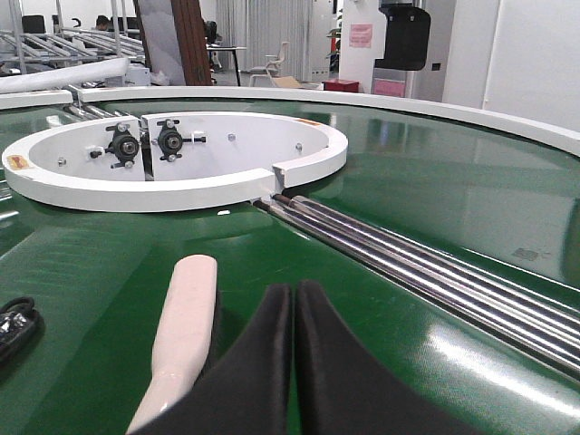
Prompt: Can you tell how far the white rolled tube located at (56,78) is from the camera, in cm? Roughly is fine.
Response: 176 centimetres

